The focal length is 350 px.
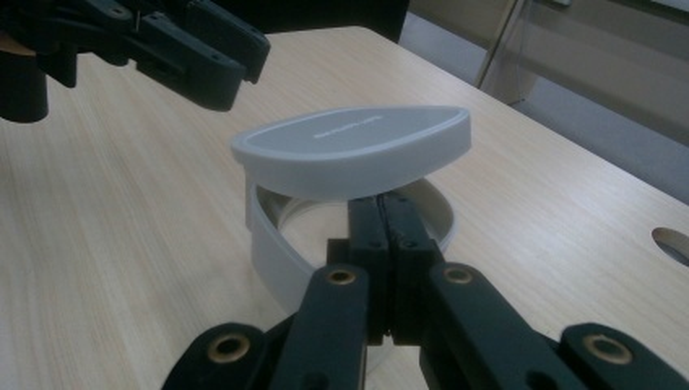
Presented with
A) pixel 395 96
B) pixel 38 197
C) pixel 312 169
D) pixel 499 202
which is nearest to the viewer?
pixel 312 169

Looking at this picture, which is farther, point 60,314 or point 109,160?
point 109,160

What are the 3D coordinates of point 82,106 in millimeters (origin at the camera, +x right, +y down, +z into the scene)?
(-251, -85, 337)

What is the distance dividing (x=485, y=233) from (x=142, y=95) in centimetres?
36.1

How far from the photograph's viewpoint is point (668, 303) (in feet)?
0.873

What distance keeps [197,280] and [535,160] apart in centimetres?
36.1

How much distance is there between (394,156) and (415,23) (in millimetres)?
2448

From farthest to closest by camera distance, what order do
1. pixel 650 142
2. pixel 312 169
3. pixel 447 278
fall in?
pixel 650 142
pixel 312 169
pixel 447 278

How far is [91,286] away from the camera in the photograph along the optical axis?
0.677ft

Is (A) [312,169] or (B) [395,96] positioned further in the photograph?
(B) [395,96]

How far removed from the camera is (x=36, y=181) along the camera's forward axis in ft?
0.853

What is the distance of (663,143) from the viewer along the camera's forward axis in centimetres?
189.2

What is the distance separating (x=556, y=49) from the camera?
140.7cm

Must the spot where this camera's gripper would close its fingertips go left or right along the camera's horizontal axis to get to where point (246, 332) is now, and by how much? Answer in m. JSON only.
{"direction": "left", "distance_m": 0.025}

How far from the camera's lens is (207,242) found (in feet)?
0.794

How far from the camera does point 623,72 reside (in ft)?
4.231

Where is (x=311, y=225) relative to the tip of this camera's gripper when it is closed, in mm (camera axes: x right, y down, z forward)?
(-33, 16, 157)

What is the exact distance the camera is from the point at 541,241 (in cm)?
29.5

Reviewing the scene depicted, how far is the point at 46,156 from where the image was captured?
0.921 feet

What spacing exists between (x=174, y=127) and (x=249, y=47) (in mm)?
195

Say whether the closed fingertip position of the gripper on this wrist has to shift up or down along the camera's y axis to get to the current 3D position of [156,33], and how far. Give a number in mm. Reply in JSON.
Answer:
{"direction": "up", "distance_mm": 67}

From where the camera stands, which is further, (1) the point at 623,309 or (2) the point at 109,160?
(2) the point at 109,160

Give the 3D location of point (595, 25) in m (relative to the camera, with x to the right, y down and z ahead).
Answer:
(0.921, -0.621, 1.282)

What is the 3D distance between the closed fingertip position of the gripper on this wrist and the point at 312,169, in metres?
0.028

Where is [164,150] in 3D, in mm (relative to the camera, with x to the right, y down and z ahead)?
(-156, -39, 307)

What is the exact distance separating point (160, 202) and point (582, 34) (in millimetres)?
1606
